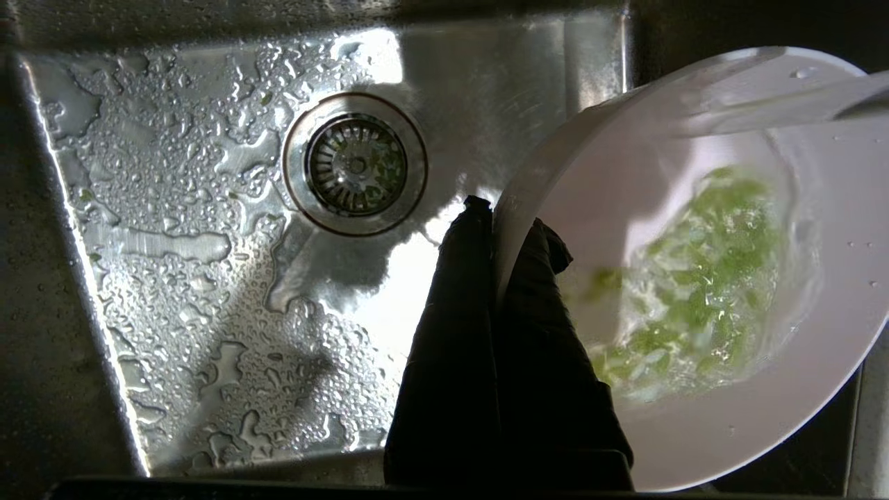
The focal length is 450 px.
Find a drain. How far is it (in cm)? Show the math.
Pixel: (353, 150)
Edge pixels: (313, 108), (398, 222)
Apparent span = sqrt((398 - 313)^2 + (222 - 108)^2) = 142 px
True span: about 11.7 cm
Distance from the camera = focal length * true span / apparent span = 450 * 11.7 / 142 = 37.1 cm
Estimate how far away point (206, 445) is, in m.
0.444
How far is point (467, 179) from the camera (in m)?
0.401
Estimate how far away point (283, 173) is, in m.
0.381
